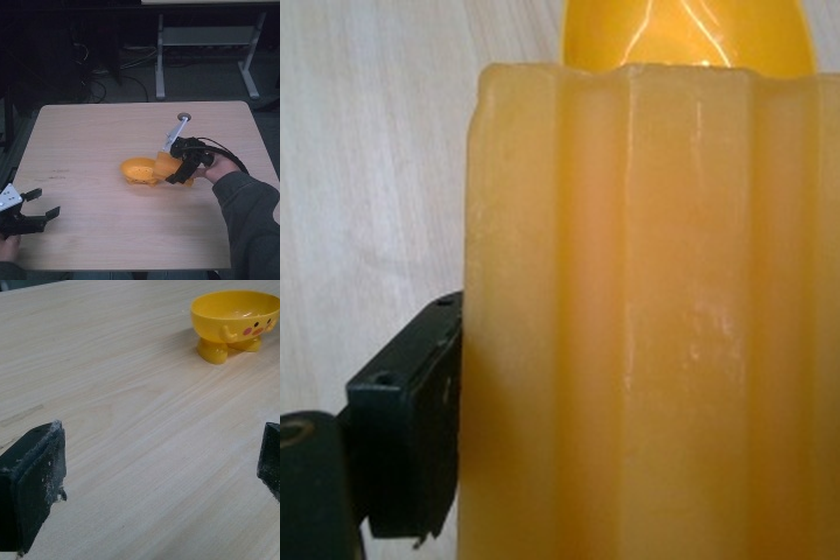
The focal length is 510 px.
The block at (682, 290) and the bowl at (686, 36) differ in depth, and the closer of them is the block.
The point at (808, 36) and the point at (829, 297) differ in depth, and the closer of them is the point at (829, 297).
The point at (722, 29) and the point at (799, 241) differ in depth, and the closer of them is the point at (799, 241).
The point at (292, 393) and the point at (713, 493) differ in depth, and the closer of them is the point at (713, 493).
